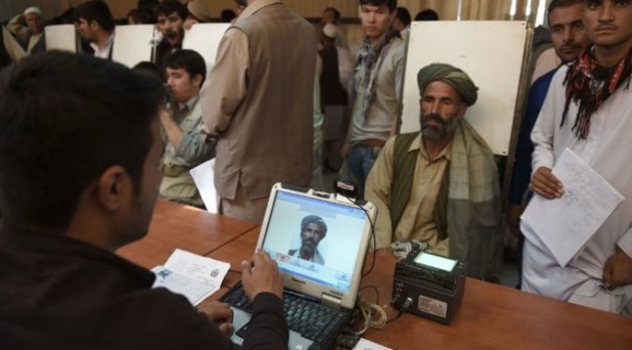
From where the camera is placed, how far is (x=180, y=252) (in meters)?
1.43

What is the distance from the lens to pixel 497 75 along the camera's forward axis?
6.75 ft

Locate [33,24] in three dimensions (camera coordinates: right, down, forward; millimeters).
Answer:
(-3069, -1637, 4930)

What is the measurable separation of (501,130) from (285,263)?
132cm

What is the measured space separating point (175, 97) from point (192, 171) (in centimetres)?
59

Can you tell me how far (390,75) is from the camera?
2477 millimetres

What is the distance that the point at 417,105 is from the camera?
2240 millimetres

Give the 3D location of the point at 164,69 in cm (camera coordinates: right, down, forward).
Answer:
(-89, -62, 267)

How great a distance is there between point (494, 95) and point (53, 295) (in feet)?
6.39

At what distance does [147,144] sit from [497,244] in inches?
66.7

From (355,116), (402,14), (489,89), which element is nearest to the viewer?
(489,89)

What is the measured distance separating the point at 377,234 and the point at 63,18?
4.77 metres

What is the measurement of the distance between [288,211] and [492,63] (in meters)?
1.36

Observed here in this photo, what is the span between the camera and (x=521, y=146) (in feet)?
6.99

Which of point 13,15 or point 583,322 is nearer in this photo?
point 583,322

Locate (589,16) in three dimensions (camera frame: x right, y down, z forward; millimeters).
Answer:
(884, -511, 1468)

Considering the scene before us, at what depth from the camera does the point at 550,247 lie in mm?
1550

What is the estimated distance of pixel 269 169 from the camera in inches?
76.8

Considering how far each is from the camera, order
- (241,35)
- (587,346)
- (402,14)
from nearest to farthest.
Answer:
1. (587,346)
2. (241,35)
3. (402,14)

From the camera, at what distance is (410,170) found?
1.91m

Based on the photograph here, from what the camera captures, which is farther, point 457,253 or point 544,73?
point 544,73

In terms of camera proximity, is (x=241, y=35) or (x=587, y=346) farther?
(x=241, y=35)

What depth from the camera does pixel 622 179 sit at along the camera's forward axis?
144 cm
